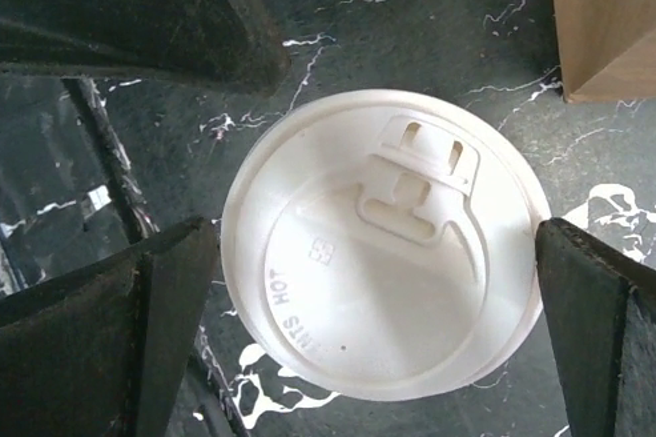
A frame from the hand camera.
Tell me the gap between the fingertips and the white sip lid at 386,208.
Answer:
Roughly 7 mm.
